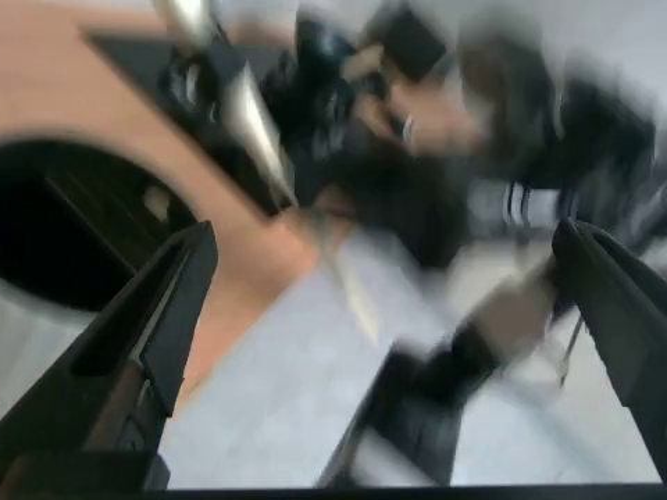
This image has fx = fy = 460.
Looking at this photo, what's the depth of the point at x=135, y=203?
292 millimetres
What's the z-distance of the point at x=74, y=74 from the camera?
650 millimetres
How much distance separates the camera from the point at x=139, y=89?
730 millimetres
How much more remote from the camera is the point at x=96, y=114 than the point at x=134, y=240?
355 millimetres
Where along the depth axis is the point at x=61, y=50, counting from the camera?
664 millimetres
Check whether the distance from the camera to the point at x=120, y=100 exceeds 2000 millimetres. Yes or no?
no
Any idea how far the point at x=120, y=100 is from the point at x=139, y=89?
59 millimetres
